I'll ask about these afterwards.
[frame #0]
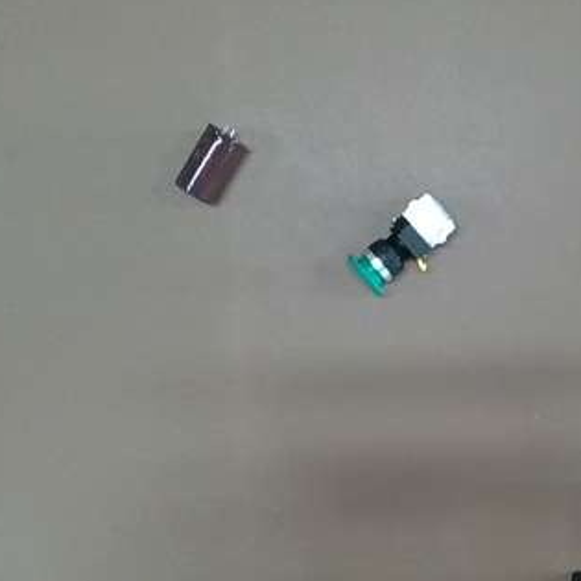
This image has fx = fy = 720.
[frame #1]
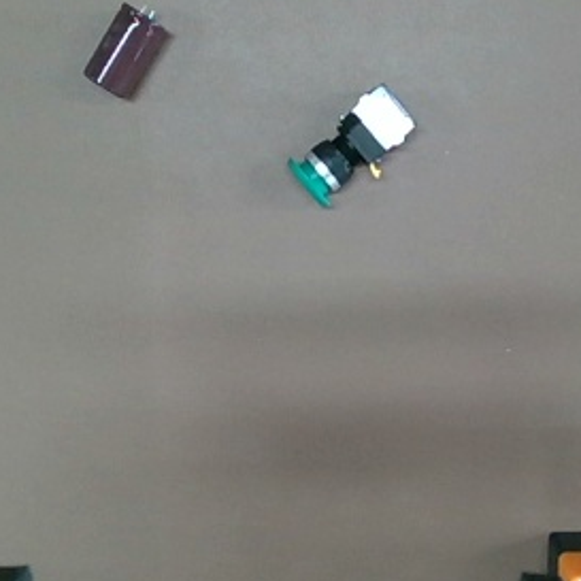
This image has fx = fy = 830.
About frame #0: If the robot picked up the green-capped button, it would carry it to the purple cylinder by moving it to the left in the frame.
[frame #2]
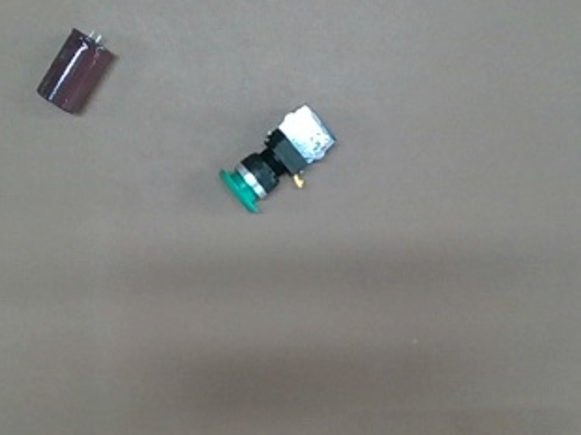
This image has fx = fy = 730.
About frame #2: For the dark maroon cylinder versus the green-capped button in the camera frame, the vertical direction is up.
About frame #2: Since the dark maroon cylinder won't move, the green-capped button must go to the left in the image to meet it.
